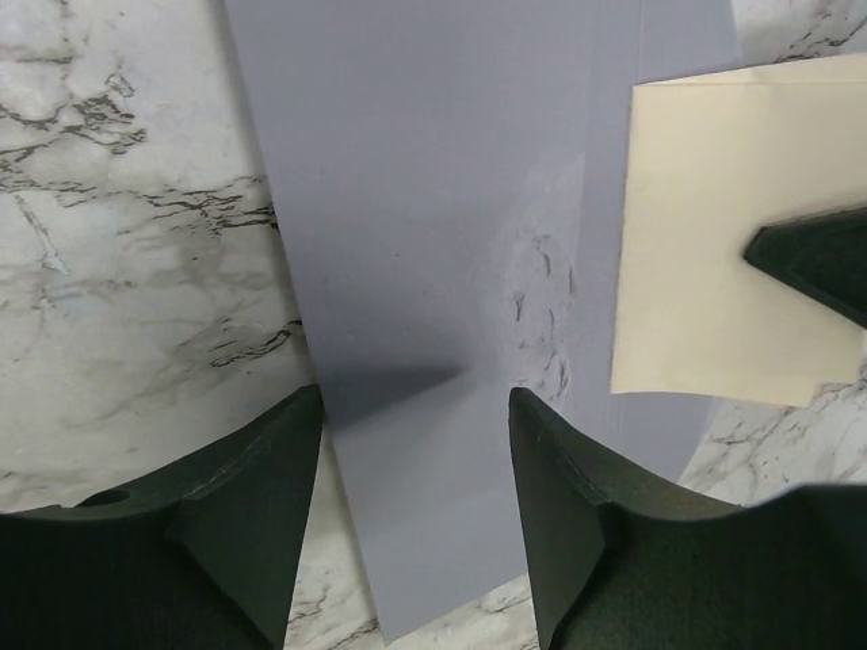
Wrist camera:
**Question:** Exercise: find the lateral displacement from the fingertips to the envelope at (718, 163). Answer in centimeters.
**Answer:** It's 9.5 centimeters right.

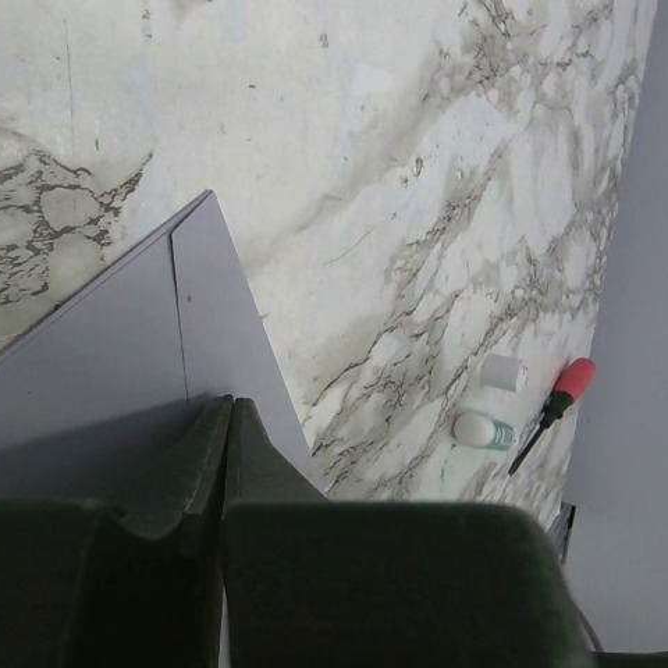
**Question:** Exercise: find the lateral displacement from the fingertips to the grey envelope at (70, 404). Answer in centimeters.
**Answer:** It's 3.3 centimeters left.

